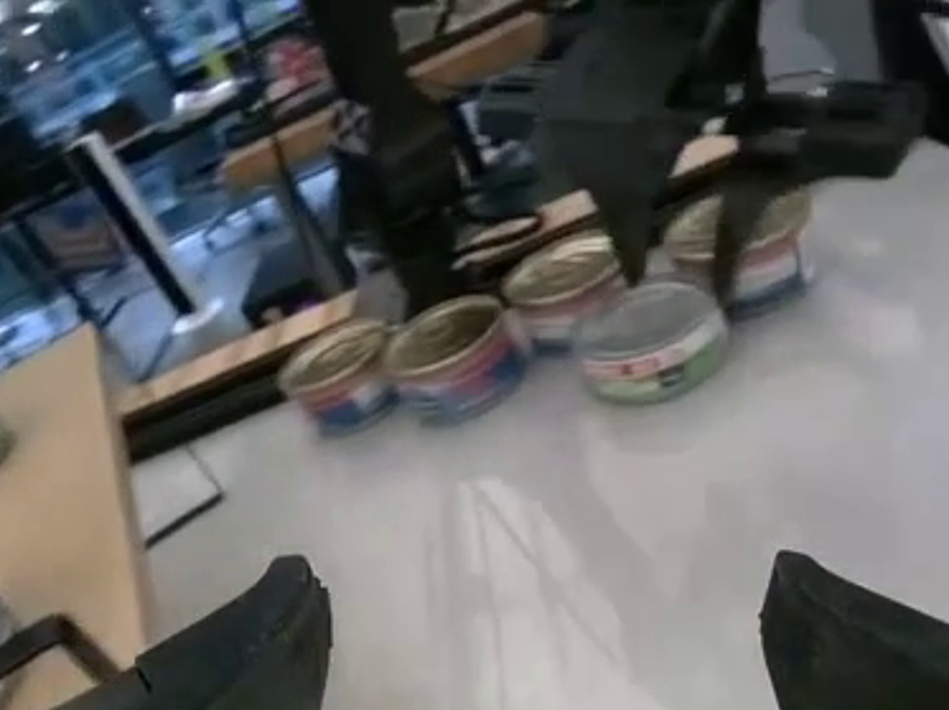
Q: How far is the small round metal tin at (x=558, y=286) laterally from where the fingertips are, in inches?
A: right: 1.7
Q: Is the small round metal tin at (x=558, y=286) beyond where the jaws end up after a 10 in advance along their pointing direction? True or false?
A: True
